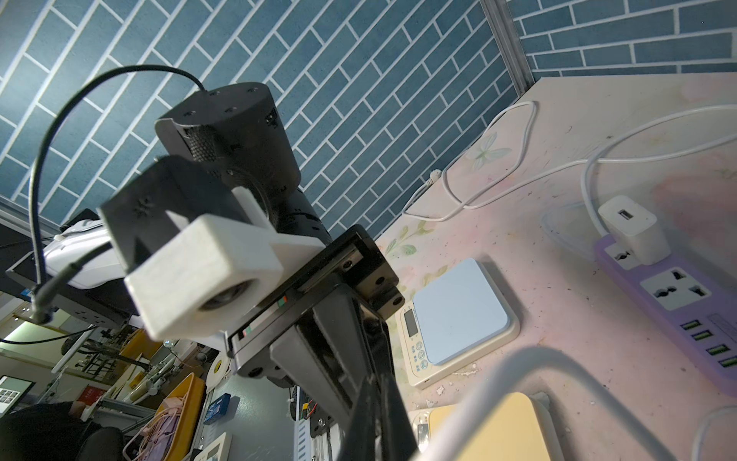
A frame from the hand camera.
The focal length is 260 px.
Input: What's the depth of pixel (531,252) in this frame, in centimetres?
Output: roughly 39.5 centimetres
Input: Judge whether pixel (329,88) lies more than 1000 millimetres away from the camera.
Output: no
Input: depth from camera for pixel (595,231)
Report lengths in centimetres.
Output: roughly 35.2 centimetres
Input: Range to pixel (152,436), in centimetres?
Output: roughly 104.6 centimetres
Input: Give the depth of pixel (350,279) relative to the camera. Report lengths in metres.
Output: roughly 0.139 metres
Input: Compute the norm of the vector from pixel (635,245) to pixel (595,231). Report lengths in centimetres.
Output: roughly 11.0 centimetres
